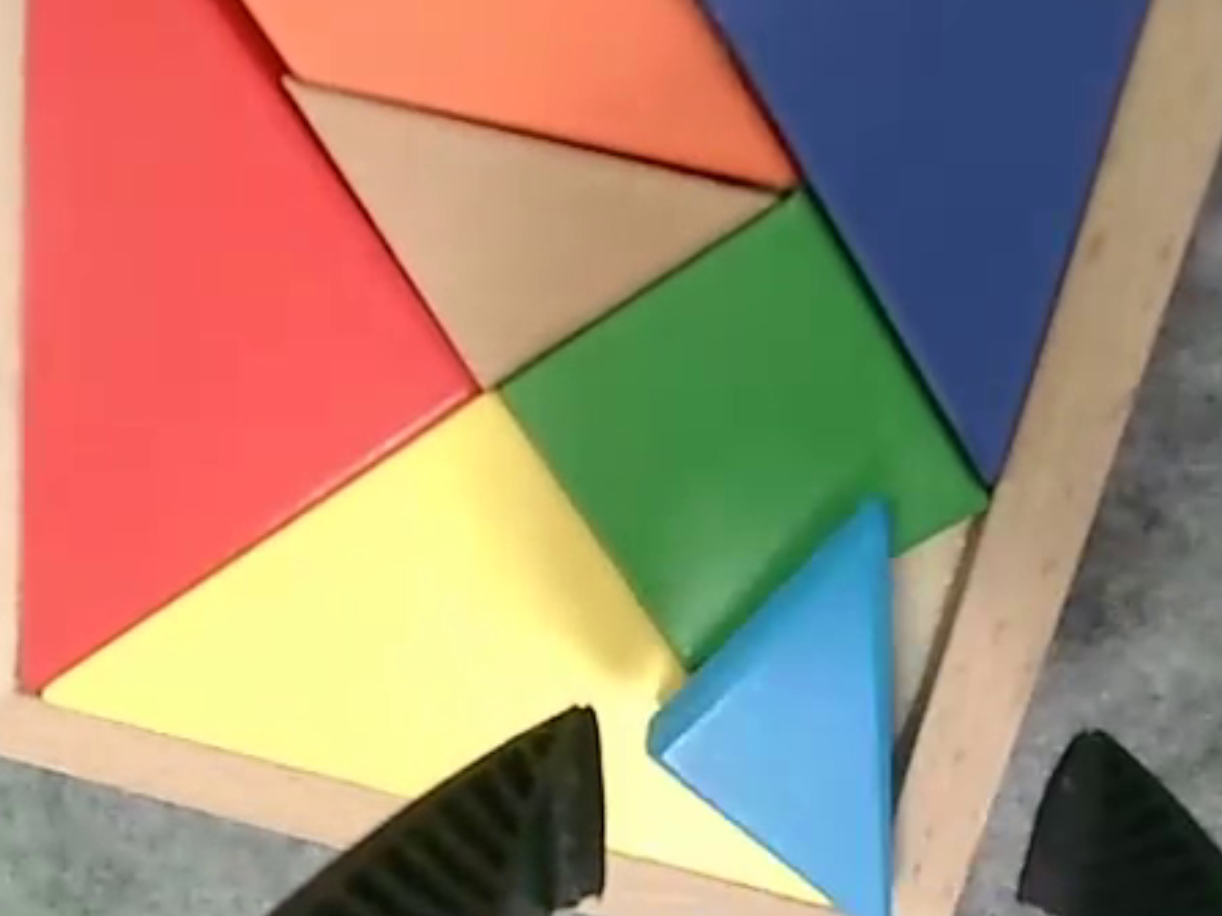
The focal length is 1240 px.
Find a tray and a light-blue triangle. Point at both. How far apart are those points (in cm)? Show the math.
Tray: pixel (1062, 529), depth ≈ 13.2 cm
Light-blue triangle: pixel (802, 725), depth ≈ 14.0 cm
Gap in the image plane ≈ 3.4 cm
Depth gap = 14.0 - 13.2 = 0.8 cm
Straight-line distance = sqrt(gap in the image plane^2 + depth gap^2) = sqrt(3.4^2 + 0.8^2) = 3.5 cm
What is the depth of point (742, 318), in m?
0.131
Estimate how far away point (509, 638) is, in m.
0.153
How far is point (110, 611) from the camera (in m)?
0.164
